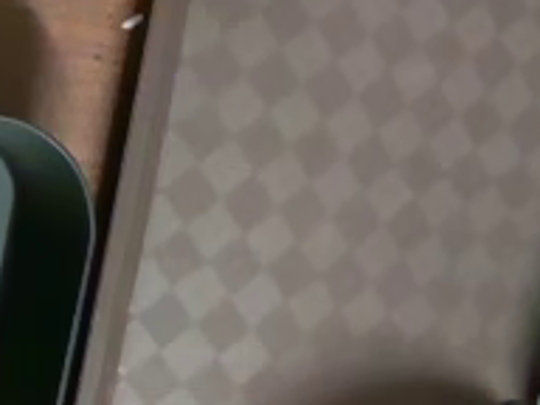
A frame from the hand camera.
The spot at (212, 288) — depth in cm?
around 26.0 centimetres
Any idea how far the spot at (462, 206) is from the spot at (383, 119) in cm?
around 4.0 centimetres
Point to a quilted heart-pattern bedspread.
I can't spot any quilted heart-pattern bedspread.
